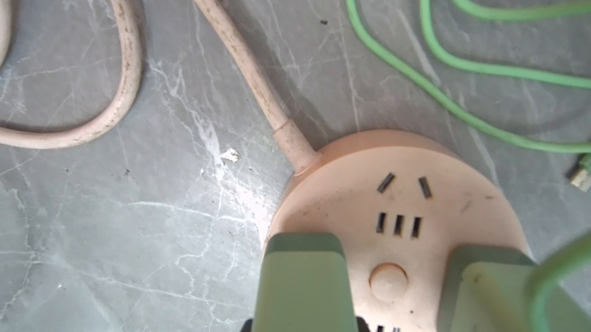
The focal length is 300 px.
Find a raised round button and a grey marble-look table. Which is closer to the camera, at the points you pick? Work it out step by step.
Raised round button: pixel (388, 280), depth: about 10.9 cm
Grey marble-look table: pixel (73, 227), depth: about 15.7 cm
Depths: 10.9 < 15.7
Answer: raised round button
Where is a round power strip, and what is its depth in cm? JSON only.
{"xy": [466, 204], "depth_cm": 10.3}
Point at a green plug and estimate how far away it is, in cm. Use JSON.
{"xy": [301, 273], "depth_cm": 8.7}
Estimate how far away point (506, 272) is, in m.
0.09
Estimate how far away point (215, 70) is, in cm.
13.0
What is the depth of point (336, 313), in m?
0.07
